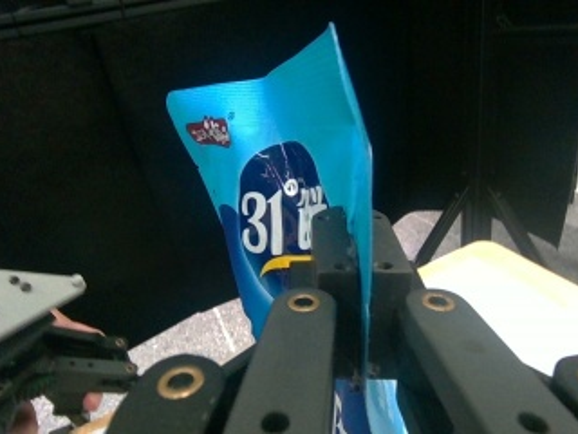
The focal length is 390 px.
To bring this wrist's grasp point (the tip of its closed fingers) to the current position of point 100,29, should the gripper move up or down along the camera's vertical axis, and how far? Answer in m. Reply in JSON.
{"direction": "up", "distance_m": 0.414}

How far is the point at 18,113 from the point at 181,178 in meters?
0.37

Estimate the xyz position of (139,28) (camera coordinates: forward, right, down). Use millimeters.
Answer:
(902, -334, -425)

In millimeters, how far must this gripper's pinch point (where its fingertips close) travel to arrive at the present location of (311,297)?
41

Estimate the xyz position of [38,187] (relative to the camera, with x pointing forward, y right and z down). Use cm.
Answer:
(94.1, -57.6, -6.9)

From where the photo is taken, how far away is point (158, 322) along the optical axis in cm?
121.2

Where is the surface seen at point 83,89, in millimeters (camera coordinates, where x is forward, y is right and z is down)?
(910, -460, -287)

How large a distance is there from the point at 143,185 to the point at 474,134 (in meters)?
1.02

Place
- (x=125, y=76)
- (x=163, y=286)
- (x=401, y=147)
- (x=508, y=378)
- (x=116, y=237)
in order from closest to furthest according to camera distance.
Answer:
(x=508, y=378) → (x=125, y=76) → (x=116, y=237) → (x=163, y=286) → (x=401, y=147)

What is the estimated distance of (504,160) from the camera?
126.4 cm

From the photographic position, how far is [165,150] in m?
1.03

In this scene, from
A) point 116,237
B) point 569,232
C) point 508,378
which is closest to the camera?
point 508,378

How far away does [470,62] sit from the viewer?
1166 millimetres

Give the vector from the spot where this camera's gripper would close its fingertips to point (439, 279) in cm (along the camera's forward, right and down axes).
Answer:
(34.6, 16.4, 6.8)

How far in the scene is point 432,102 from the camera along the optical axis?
1.28m

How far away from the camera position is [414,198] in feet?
4.96

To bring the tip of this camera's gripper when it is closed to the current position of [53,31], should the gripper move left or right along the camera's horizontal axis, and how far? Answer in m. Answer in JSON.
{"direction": "left", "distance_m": 0.473}

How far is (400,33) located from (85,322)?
4.029 feet

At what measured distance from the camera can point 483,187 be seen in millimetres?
1339

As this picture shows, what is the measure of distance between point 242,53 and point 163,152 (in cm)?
32.4

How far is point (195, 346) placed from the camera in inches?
45.69

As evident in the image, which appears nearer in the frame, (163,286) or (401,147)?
(163,286)

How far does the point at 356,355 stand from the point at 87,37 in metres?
1.00

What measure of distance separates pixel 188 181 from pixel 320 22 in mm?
555

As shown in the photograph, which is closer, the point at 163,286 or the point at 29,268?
the point at 29,268

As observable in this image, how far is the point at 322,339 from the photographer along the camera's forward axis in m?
0.06

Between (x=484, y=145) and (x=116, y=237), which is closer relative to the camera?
(x=116, y=237)
